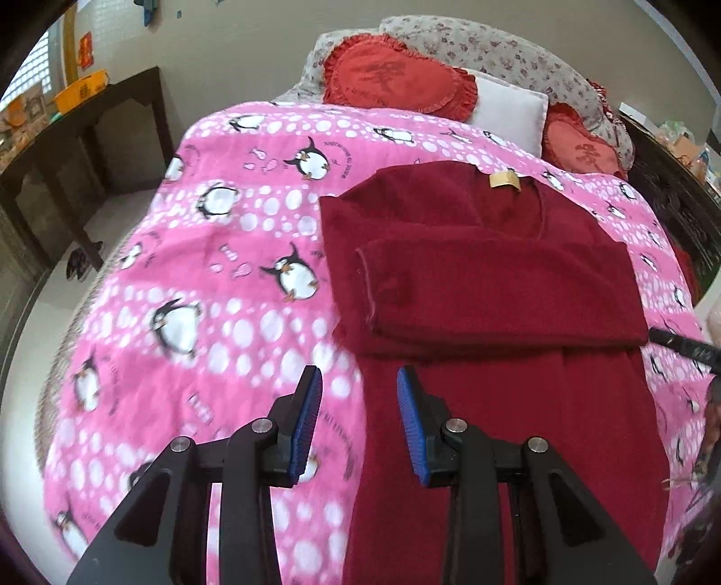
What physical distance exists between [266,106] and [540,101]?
0.84 metres

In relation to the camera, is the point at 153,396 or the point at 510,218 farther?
the point at 510,218

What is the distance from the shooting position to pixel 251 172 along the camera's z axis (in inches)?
10.83

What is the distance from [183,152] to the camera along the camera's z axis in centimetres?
26.6

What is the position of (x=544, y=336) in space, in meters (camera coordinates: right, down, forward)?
(0.152, 0.028, 0.193)

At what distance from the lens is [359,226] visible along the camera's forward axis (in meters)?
0.23

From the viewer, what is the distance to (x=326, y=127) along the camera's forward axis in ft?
0.93

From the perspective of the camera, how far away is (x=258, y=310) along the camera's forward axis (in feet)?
0.70

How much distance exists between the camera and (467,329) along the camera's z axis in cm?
19.2

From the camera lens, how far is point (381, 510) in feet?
0.44

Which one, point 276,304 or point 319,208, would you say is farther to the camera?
point 319,208

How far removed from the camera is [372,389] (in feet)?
0.58

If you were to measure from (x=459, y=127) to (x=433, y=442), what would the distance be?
0.47 metres

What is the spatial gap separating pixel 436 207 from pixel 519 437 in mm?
217

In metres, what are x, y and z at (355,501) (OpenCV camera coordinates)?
(-0.004, 0.124, 0.140)

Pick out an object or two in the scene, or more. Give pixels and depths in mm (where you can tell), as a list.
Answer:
- dark red sweater (487, 279): 216 mm
- pink penguin blanket (203, 279): 217 mm
- white pillow (509, 113): 578 mm
- tan neck label (505, 180): 264 mm
- floral pillow (496, 45)
- dark wooden table (81, 131)

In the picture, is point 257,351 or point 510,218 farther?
point 510,218

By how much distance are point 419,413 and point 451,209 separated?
0.22 metres
